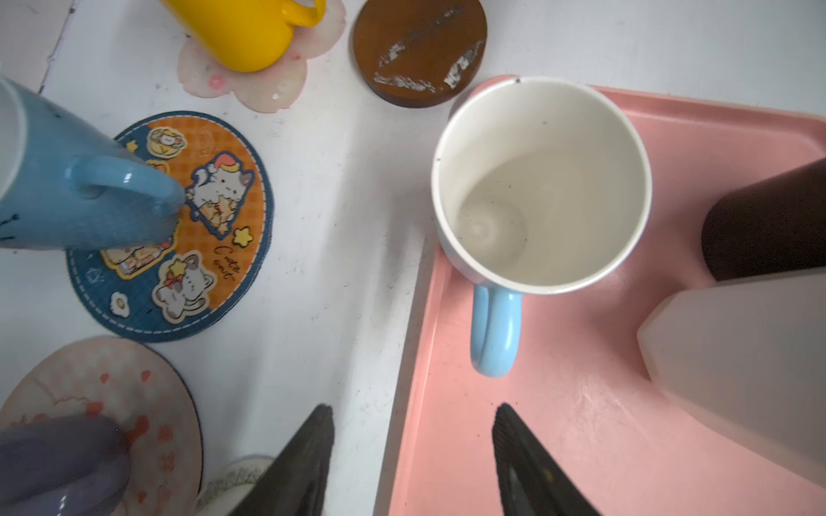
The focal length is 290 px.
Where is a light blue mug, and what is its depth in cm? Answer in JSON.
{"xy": [531, 149], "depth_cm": 15.3}
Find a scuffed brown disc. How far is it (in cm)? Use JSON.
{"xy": [417, 40], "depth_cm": 23.3}
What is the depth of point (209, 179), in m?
0.241
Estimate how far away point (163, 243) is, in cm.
23.6
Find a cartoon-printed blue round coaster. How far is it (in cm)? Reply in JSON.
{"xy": [156, 291], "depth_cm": 23.0}
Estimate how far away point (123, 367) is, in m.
0.223
